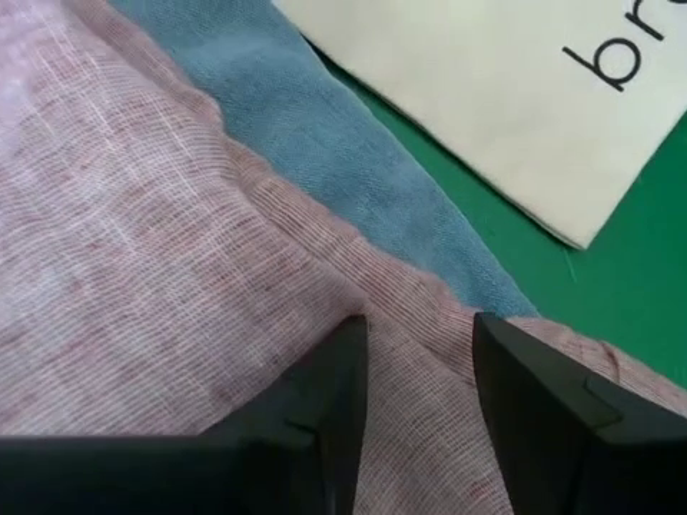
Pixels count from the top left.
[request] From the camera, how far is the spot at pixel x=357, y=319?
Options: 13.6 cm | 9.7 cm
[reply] 9.7 cm
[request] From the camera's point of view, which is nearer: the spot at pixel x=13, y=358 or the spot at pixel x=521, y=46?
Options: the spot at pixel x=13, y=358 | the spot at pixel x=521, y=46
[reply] the spot at pixel x=13, y=358
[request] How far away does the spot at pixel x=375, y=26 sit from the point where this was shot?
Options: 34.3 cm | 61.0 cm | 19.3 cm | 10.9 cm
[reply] 19.3 cm
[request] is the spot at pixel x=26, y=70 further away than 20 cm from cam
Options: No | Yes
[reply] No
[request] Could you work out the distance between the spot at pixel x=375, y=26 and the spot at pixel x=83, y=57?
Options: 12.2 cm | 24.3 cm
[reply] 12.2 cm
